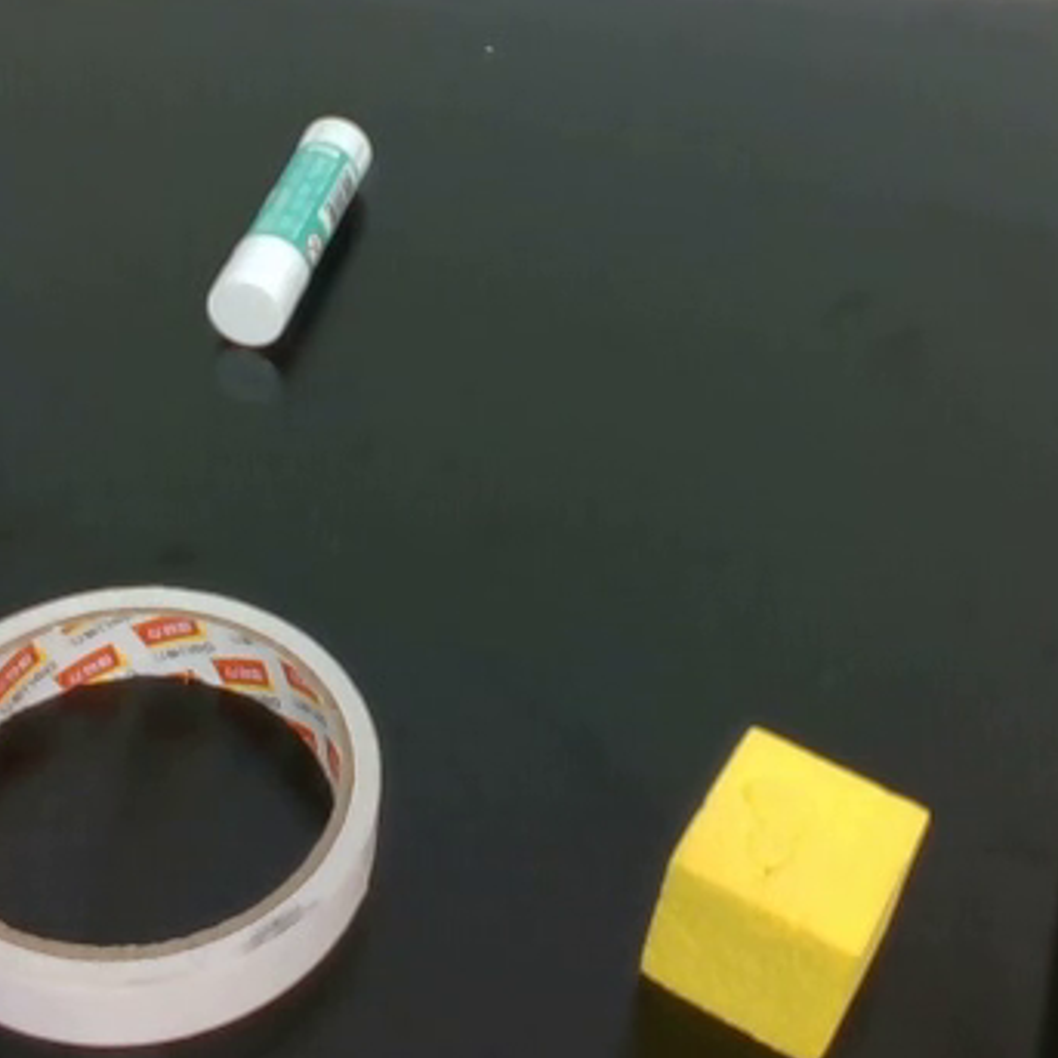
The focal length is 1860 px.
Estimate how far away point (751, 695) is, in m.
0.389
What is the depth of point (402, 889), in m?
0.345
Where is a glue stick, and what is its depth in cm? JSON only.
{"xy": [291, 229], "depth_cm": 47.9}
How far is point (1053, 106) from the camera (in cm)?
58.5
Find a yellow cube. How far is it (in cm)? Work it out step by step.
Pixel: (791, 892)
Opposite edges: (717, 1018), (844, 765)
Span in pixels = √((844 - 717)² + (1018 - 765)²) = 283 px
Real span ≈ 5.0 cm
Distance from the camera = focal length × real span / span in pixels = 1860 × 5.0 / 283 = 32.9 cm
